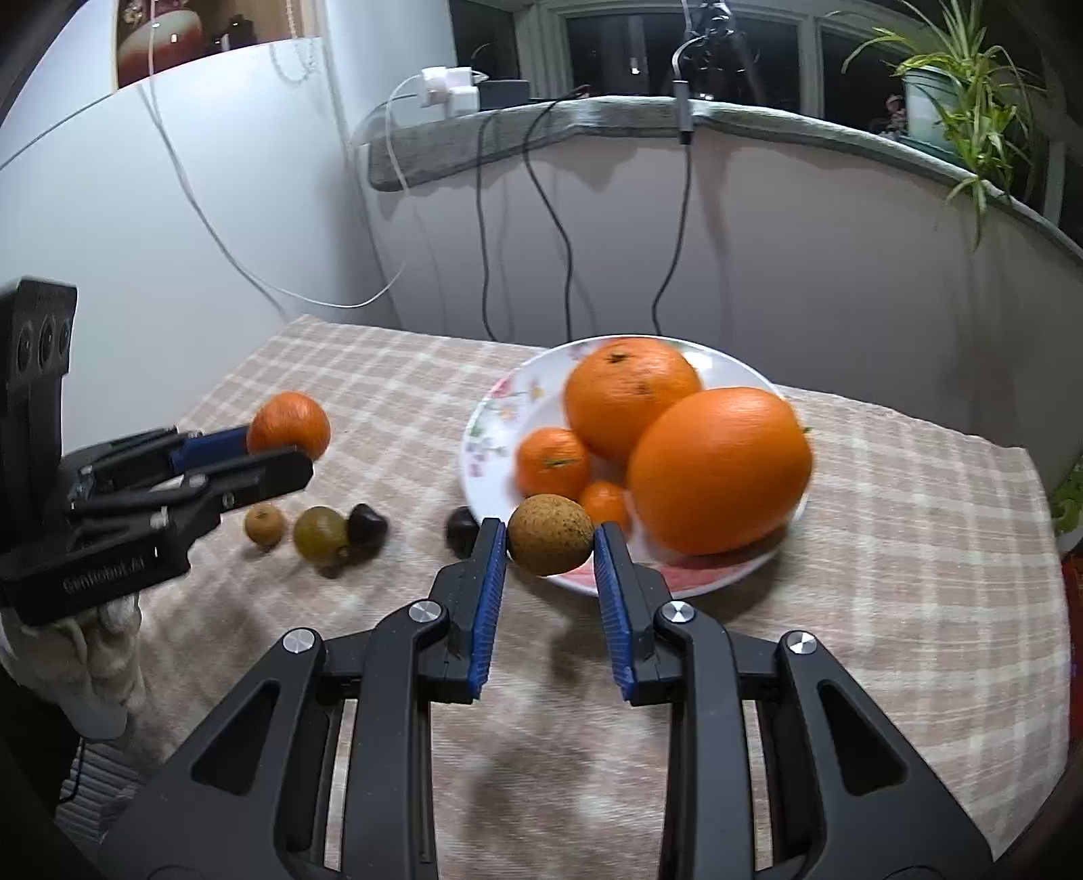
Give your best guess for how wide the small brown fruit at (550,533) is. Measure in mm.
25
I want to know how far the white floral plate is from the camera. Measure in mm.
244
